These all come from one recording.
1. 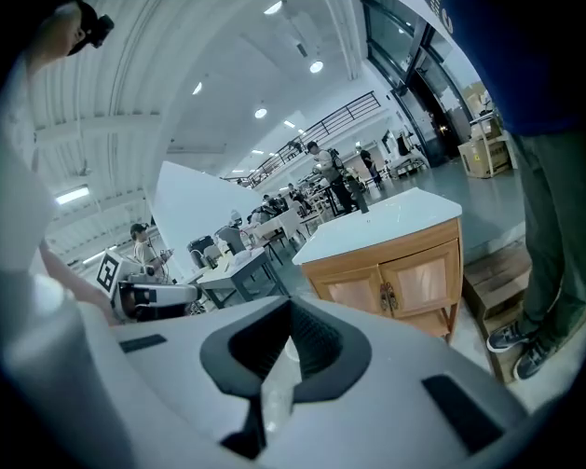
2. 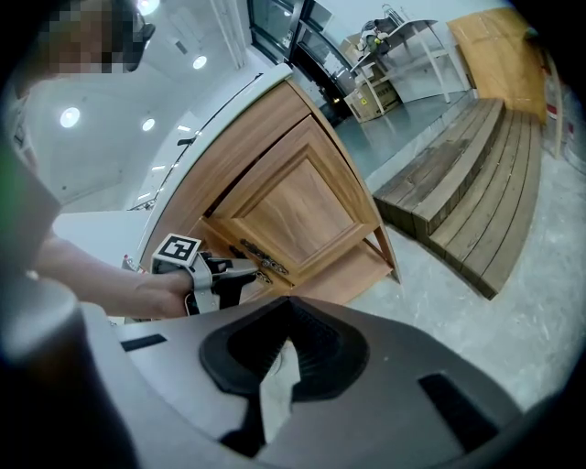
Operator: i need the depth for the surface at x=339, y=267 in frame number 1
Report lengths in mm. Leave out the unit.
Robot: 498
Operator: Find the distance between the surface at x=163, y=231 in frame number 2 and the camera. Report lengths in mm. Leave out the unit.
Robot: 240
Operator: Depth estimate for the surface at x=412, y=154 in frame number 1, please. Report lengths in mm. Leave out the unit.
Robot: 2961
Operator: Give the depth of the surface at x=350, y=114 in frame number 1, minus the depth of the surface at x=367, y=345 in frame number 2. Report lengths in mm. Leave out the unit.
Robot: 4193
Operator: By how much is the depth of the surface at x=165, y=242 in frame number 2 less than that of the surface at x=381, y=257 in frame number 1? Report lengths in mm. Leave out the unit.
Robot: 232
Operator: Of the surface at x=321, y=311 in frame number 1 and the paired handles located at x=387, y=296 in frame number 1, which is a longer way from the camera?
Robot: paired handles located at x=387, y=296 in frame number 1
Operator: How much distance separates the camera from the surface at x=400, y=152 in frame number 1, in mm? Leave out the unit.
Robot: 3399
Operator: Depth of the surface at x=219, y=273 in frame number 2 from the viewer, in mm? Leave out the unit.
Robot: 210
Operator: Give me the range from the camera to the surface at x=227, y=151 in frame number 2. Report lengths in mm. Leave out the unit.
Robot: 200
